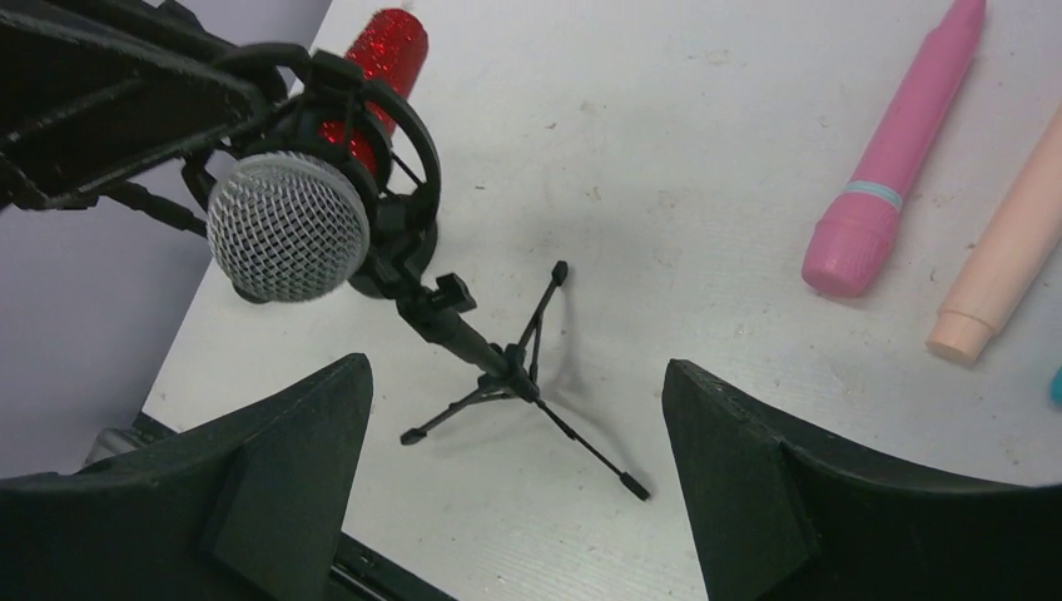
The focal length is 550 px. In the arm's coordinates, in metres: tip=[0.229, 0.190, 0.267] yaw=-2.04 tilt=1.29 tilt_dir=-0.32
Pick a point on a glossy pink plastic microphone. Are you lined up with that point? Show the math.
Glossy pink plastic microphone: pixel (849, 247)
Spot straight below the gripper: (699, 456)
Offset right in the image ≈ 0.112 m
Offset up in the image ≈ 0.117 m
Image right, in the arm's axes = (cos(yaw), sin(yaw)) = (cos(-2.04), sin(-2.04)) = (-0.452, -0.892)
Image up, in the arm's axes = (-sin(yaw), cos(yaw)) = (0.892, -0.452)
Move = offset right × image right + offset up × image up = 0.112 × (-0.452, -0.892) + 0.117 × (0.892, -0.452) = (0.054, -0.153) m
Target = tip + move = (0.229, 0.190) + (0.054, -0.153) = (0.283, 0.037) m
Length of the move = √(0.054² + (-0.153)²) = 0.162 m
Lined up (within 0.02 m)? 0.162 ≥ 0.02, so no
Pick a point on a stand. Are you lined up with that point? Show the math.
Stand: pixel (430, 309)
Spot straight below the gripper: (699, 456)
Offset right in the image ≈ -0.081 m
Offset up in the image ≈ 0.053 m
Image right, in the arm's axes = (cos(yaw), sin(yaw)) = (cos(-2.04), sin(-2.04)) = (-0.452, -0.892)
Image up, in the arm's axes = (-sin(yaw), cos(yaw)) = (0.892, -0.452)
Move = offset right × image right + offset up × image up = -0.081 × (-0.452, -0.892) + 0.053 × (0.892, -0.452) = (0.084, 0.048) m
Target = tip + move = (0.229, 0.190) + (0.084, 0.048) = (0.313, 0.238) m
Length of the move = √(0.084² + 0.048²) = 0.097 m
Lined up (within 0.02 m)? 0.097 ≥ 0.02, so no
